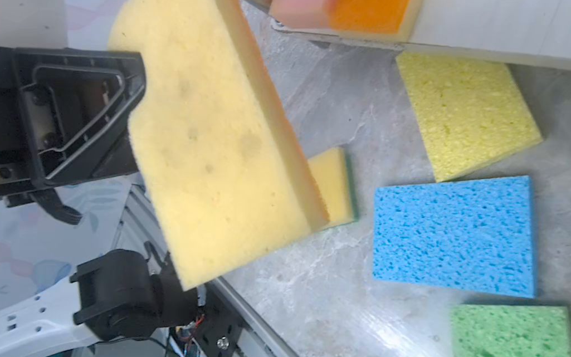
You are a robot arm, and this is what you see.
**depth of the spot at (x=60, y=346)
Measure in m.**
0.407 m

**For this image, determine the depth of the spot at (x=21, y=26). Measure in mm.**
215 mm

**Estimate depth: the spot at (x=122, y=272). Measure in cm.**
43.0 cm

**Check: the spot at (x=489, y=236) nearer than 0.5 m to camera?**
Yes

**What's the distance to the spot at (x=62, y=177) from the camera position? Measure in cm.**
19.5 cm

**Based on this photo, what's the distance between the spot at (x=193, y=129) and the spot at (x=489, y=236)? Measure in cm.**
22.3 cm

